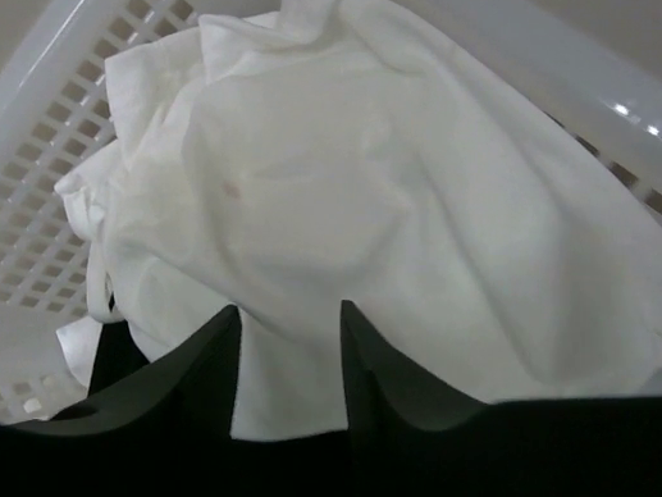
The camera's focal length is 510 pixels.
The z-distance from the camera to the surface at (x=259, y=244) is 0.15 metres.
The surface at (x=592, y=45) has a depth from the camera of 0.11 metres.
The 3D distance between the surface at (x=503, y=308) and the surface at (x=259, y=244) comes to 0.07 metres.
